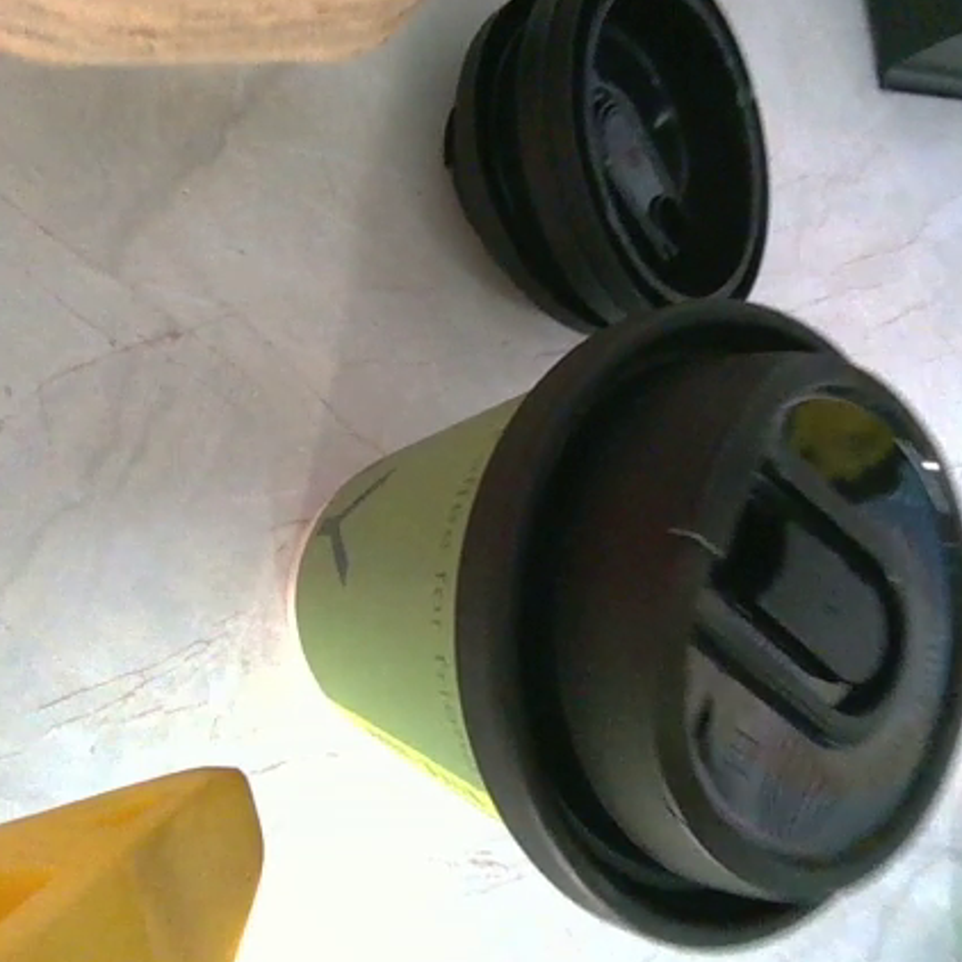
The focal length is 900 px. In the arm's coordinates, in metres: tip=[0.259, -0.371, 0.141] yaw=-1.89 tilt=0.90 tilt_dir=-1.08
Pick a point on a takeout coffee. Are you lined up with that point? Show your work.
Takeout coffee: at (719, 634)
Where the gripper would land if lowered vertically: (552, 796)
Offset right in the image ≈ 0.013 m
Offset up in the image ≈ 0.018 m
Image right, in the arm's axes = (cos(yaw), sin(yaw)) = (cos(-1.89), sin(-1.89)) = (-0.314, -0.949)
Image up, in the arm's axes = (-sin(yaw), cos(yaw)) = (0.949, -0.314)
Move = offset right * image right + offset up * image up = 0.013 * (-0.314, -0.949) + 0.018 * (0.949, -0.314) = (0.013, -0.018) m
Goal = tip + move = (0.259, -0.371) + (0.013, -0.018) = (0.272, -0.389) m
Length of the move = sqrt(0.013^2 + (-0.018)^2) = 0.022 m
Lined up (within 0.02 m)? 0.022 >= 0.02, so no
